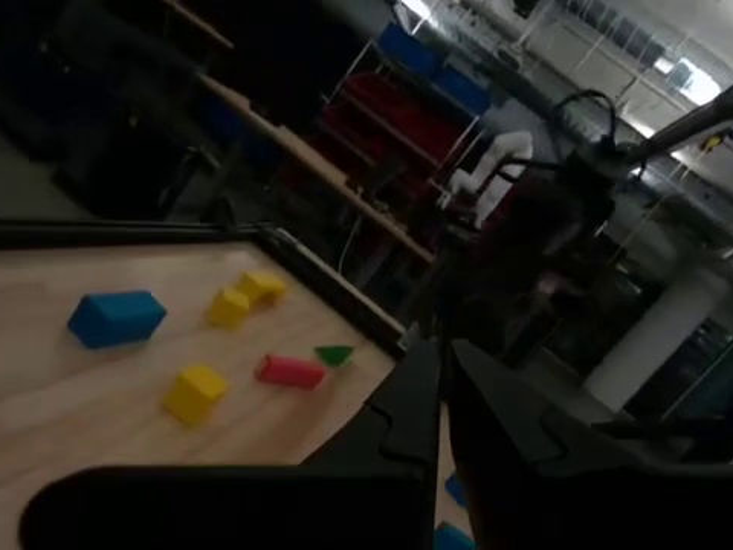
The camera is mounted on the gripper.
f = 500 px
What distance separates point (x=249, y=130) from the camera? 342 cm
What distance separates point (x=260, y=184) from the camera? 380 cm
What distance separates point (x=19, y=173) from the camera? 229 cm
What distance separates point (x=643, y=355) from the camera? 431 cm
